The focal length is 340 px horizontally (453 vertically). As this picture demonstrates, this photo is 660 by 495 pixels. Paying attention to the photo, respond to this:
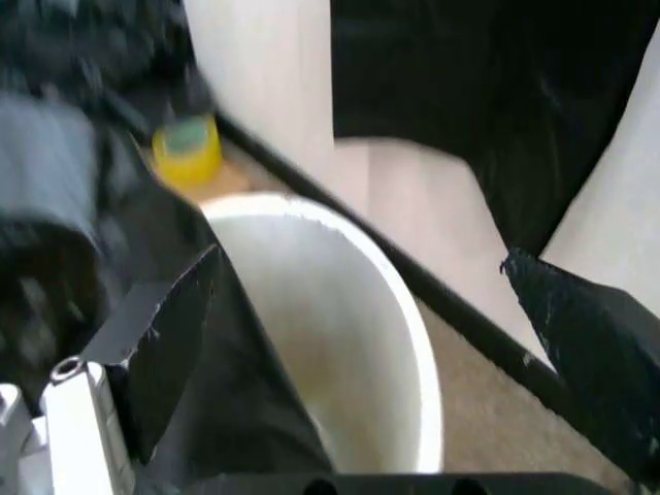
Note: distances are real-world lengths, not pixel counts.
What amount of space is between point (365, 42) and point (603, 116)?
226 mm

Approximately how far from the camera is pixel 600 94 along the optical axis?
0.23 m

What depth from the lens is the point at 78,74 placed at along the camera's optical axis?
0.65 m

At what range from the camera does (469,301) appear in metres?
0.50

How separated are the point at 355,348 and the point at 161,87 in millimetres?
623

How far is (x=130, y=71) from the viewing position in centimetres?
69.2

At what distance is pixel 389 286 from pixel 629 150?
238 millimetres

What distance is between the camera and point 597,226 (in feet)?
1.09

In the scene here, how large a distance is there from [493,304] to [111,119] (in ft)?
2.42

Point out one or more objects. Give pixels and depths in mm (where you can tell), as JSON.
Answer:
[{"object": "bag", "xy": [243, 407]}, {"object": "bin", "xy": [418, 339], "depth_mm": 228}]

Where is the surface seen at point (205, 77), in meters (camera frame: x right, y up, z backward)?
(-0.271, 0.293, -0.771)

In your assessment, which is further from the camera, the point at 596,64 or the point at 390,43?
the point at 390,43

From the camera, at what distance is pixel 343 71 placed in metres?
0.39

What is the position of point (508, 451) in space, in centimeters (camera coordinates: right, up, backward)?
(24.8, -20.4, -44.2)

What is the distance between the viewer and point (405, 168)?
18.82 inches

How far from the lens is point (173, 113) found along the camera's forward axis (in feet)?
2.22

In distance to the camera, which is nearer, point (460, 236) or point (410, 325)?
point (410, 325)

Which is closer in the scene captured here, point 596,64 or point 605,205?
point 596,64
